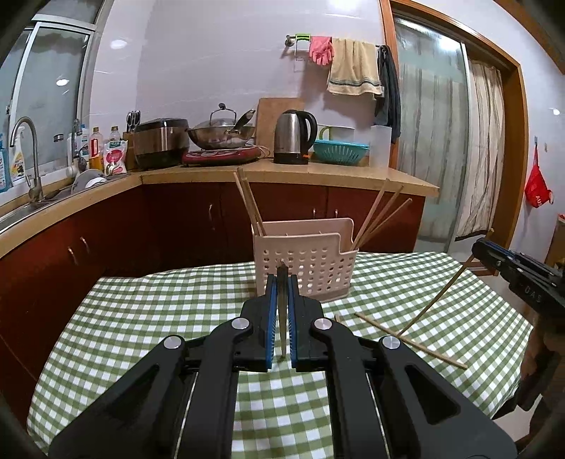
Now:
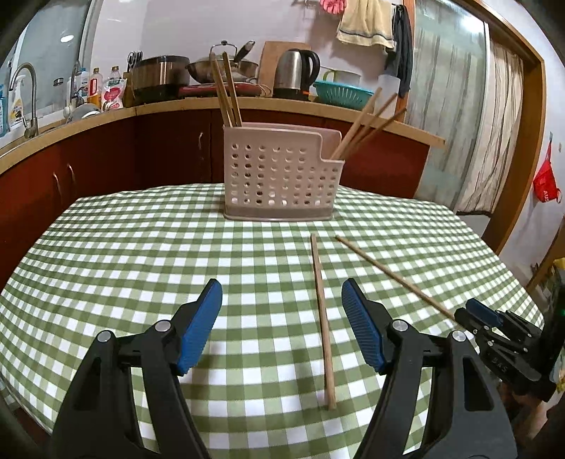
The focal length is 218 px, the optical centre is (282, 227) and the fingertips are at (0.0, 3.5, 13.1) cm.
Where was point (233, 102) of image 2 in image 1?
[254, 209]
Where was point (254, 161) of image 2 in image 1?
[284, 262]
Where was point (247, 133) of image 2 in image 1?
[276, 241]
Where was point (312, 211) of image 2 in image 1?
[333, 293]
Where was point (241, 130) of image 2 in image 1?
[270, 239]
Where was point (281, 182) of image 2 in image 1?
[307, 275]
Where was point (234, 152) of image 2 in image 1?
[265, 256]
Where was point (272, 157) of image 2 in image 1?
[299, 258]
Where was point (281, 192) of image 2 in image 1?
[307, 284]
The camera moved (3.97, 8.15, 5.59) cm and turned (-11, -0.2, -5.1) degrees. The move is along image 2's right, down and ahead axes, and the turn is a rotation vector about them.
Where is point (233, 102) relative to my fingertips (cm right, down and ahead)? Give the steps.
Same point in image 1: (254, 209)
Lens distortion: too large to triangulate
Depth ≈ 24.4 cm
Right of the camera ≈ -6.4 cm
Down from the camera ≈ -16.3 cm
Offset = (right, down, depth) - fingertips = (-6.4, -16.3, 24.4) - (0.0, 3.5, 13.1) = (-6.4, -19.8, 11.3) cm
Between the fingers? no
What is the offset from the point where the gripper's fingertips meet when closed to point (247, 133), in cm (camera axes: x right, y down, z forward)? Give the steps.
Same point in image 1: (276, 241)
Lens distortion: too large to triangulate
Depth ≈ 26.7 cm
Right of the camera ≈ -4.6 cm
Down from the camera ≈ -12.4 cm
Offset = (right, down, depth) - fingertips = (-4.6, -12.4, 26.7) - (0.0, 3.5, 13.1) = (-4.6, -15.9, 13.6) cm
Between the fingers? no
